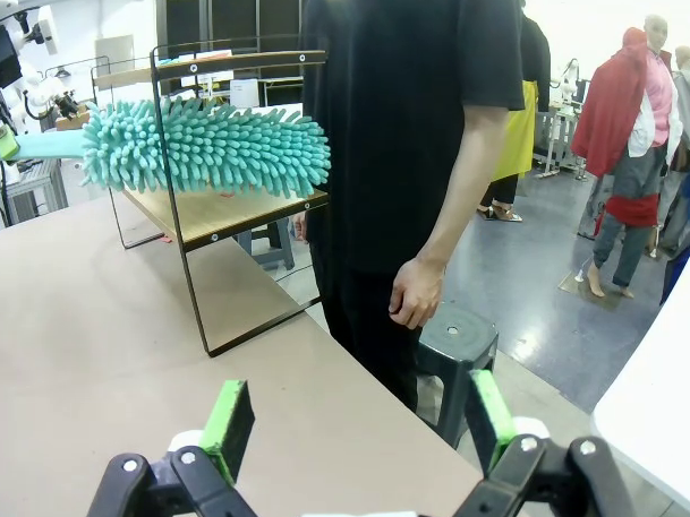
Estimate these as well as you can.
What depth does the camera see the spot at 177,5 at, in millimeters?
I'd estimate 5906 mm.
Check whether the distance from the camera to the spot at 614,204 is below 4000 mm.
Yes.
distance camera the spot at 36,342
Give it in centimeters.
The depth is 48.3 cm.
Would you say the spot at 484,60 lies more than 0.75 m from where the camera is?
No.
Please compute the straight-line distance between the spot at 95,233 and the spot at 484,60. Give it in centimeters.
I get 84.4 cm.
